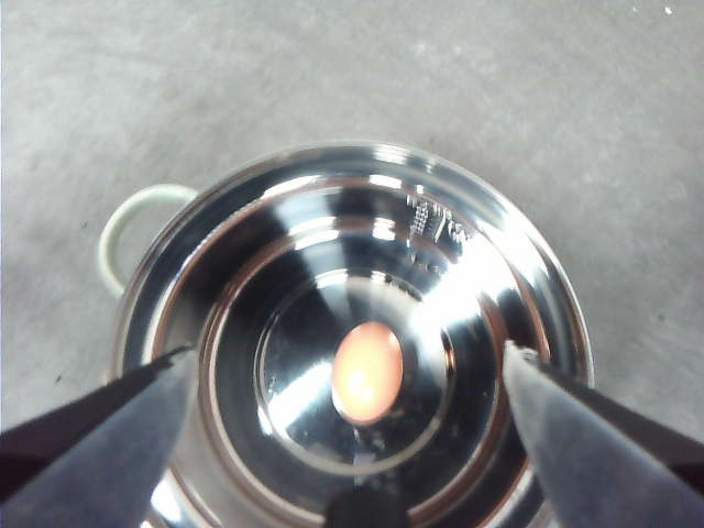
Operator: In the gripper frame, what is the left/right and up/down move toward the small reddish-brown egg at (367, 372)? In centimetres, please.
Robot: The alignment correction needed for the small reddish-brown egg at (367, 372) in the gripper frame is 0.5 cm right and 11.3 cm down.
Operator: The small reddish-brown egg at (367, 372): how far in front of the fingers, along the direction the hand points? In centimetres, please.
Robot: The small reddish-brown egg at (367, 372) is 16.3 cm ahead.
